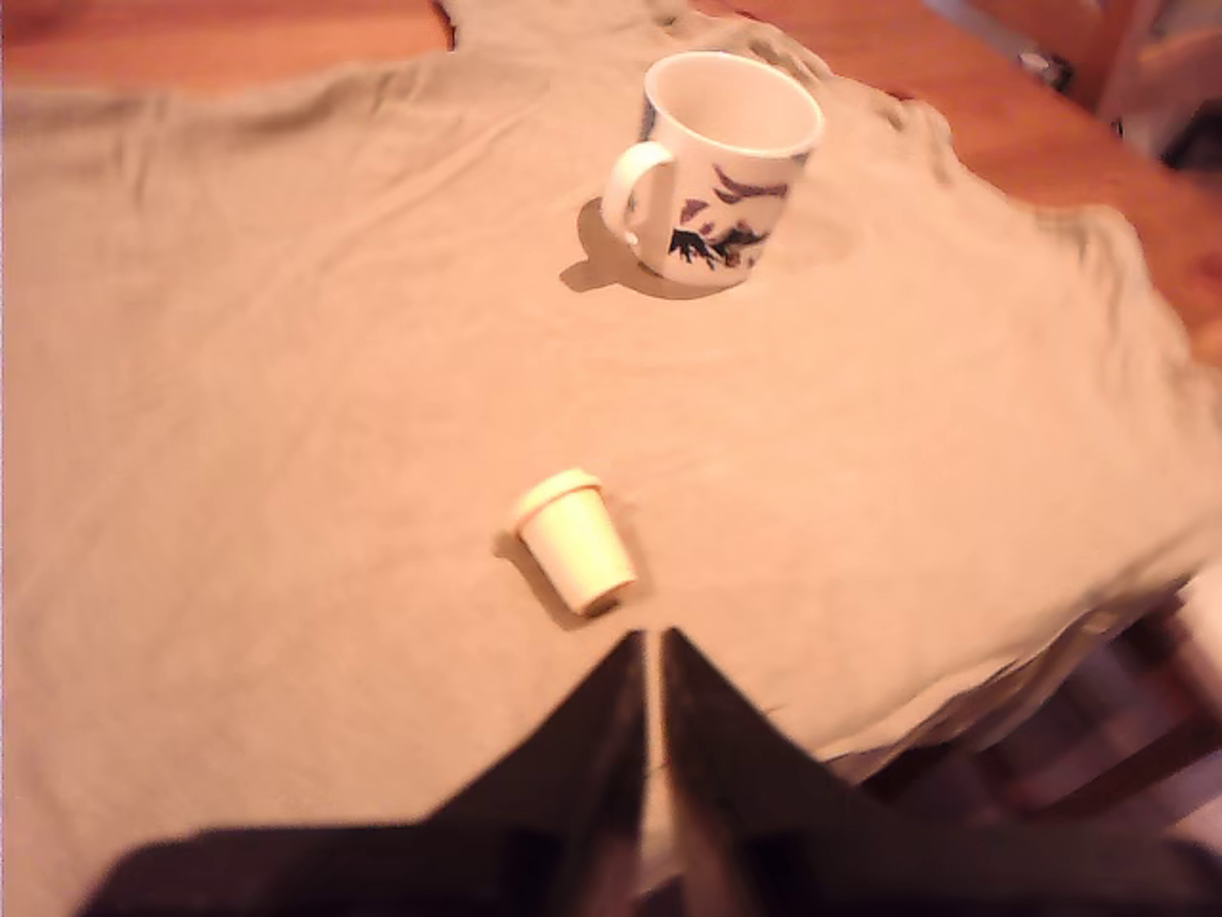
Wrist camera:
Prompt: Regardless of distance from the camera, which is larger, the cup or the capsule?
A) the capsule
B) the cup
Response: B

Prompt: The cup won't move. To reach it, does the capsule go up or down in the image?
A) up
B) down
Response: A

